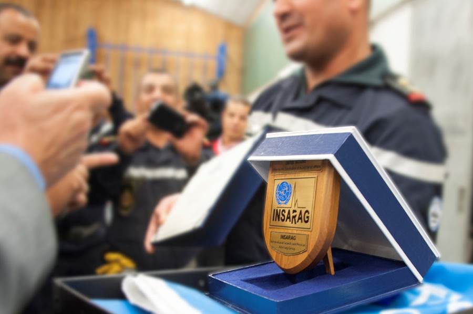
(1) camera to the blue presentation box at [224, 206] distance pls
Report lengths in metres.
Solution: 1.033
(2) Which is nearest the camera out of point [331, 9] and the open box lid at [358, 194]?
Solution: open box lid at [358, 194]
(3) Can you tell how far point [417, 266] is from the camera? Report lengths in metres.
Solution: 0.733
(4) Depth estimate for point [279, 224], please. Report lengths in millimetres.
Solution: 720
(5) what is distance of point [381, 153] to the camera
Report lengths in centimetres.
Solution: 130.5
